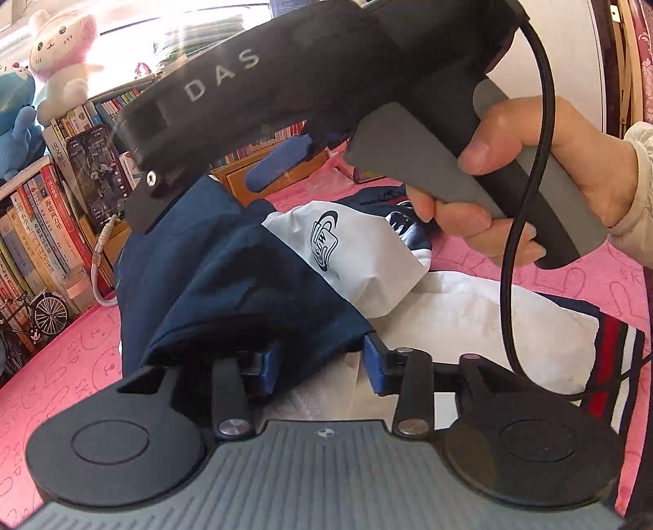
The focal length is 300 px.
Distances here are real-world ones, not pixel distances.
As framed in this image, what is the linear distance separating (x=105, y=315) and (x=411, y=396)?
0.42 m

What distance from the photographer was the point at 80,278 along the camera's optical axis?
1.135 ft

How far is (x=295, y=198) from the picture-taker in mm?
502

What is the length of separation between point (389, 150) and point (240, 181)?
444 mm

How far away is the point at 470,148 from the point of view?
91mm

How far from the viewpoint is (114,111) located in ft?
1.23

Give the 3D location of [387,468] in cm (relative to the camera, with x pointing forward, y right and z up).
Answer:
(4.8, 1.2, -3.9)

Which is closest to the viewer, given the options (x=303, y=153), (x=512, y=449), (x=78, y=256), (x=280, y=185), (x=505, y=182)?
(x=512, y=449)

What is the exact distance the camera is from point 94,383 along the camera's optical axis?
0.23m

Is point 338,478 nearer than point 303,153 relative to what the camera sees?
Yes

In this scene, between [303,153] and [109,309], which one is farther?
[109,309]

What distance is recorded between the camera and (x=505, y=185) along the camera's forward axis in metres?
0.10

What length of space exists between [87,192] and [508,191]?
0.52 m

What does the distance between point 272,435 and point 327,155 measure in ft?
2.03

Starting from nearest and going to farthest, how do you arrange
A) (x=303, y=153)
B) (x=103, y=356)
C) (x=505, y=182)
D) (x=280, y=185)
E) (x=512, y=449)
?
(x=512, y=449) → (x=505, y=182) → (x=303, y=153) → (x=103, y=356) → (x=280, y=185)

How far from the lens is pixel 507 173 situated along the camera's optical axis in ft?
0.31

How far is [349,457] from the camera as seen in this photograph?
0.169 ft

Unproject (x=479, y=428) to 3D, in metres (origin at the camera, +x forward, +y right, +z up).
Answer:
(0.054, 0.034, -0.036)

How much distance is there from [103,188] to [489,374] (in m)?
0.52

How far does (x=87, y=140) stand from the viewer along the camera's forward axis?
34.4 cm

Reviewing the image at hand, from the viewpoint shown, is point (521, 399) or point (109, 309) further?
point (109, 309)

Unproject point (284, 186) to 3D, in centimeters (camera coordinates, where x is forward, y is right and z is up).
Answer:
(56.2, -7.8, 14.9)

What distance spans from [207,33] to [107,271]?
0.49m
